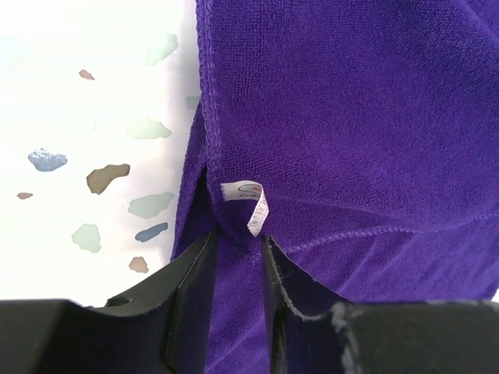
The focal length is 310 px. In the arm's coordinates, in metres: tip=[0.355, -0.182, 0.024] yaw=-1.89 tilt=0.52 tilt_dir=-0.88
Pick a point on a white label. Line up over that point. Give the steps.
White label: at (243, 190)
Where the gripper would land: (235, 234)
Gap right in the picture ≈ 0.004 m
Gap up in the picture ≈ 0.026 m
Picture right, in the arm's axes = (cos(yaw), sin(yaw)) = (cos(-1.89), sin(-1.89)) = (-0.314, -0.949)
Picture up, in the arm's axes = (-sin(yaw), cos(yaw)) = (0.949, -0.314)
Move = gap right × picture right + gap up × picture up = 0.004 × (-0.314, -0.949) + 0.026 × (0.949, -0.314) = (0.023, -0.012) m
New position = tip + move = (0.355, -0.182) + (0.023, -0.012) = (0.378, -0.194) m
Length of the move = √(0.023² + (-0.012)²) = 0.026 m
Lined up before moving (within 0.02 m)? 0.026 ≥ 0.02, so no
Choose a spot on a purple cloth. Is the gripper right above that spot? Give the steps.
Purple cloth: at (355, 107)
Where the gripper would land: (235, 234)
Gap right in the picture ≈ 0.065 m
Gap up in the picture ≈ 0.059 m
Picture right, in the arm's axes = (cos(yaw), sin(yaw)) = (cos(-1.89), sin(-1.89)) = (-0.314, -0.949)
Picture up, in the arm's axes = (-sin(yaw), cos(yaw)) = (0.949, -0.314)
Move = gap right × picture right + gap up × picture up = 0.065 × (-0.314, -0.949) + 0.059 × (0.949, -0.314) = (0.036, -0.080) m
New position = tip + move = (0.355, -0.182) + (0.036, -0.080) = (0.391, -0.262) m
Length of the move = √(0.036² + (-0.080)²) = 0.088 m
Lined up (within 0.02 m)? 0.088 ≥ 0.02, so no
